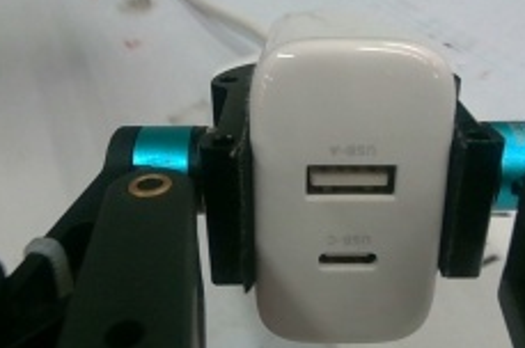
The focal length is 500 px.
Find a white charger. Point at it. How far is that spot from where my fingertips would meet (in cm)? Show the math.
Where the fingertips would meet: at (329, 161), depth ≈ 11.2 cm
White charger: at (354, 88), depth ≈ 7.4 cm
Ahead = object depth − fingertip depth = 7.4 − 11.2 = -3.8 cm
Right of the fingertips ≈ 0.1 cm
Down from the fingertips ≈ -1.3 cm
Total distance = √(ahead² + right² + down²) = √((-3.8)² + 0.1² + (-1.3)²) = 4.0 cm
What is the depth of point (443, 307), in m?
0.15
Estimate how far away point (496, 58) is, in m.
0.27
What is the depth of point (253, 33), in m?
0.31
